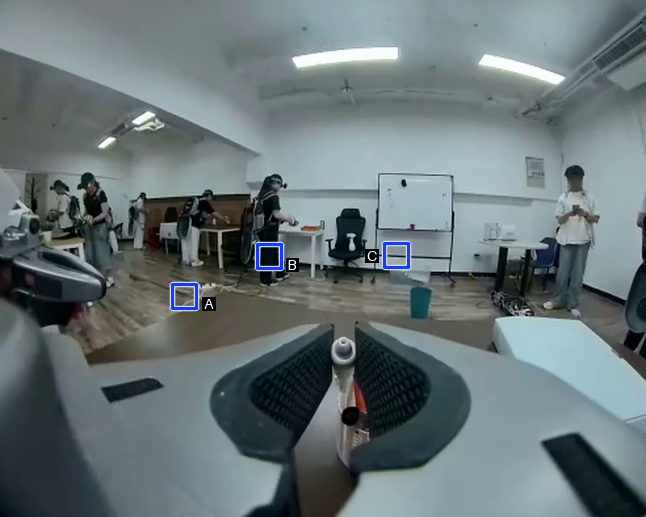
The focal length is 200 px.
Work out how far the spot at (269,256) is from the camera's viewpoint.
2.78 m
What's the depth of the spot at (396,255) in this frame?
3.15 m
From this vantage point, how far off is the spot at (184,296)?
2.34 m
